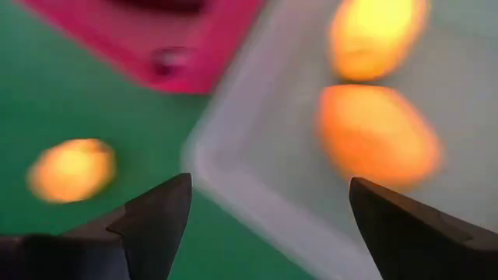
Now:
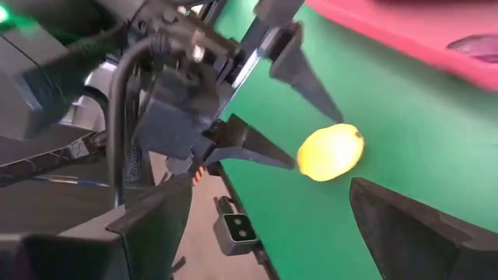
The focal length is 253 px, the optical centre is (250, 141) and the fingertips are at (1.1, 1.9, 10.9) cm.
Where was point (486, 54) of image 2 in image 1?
[180, 64]
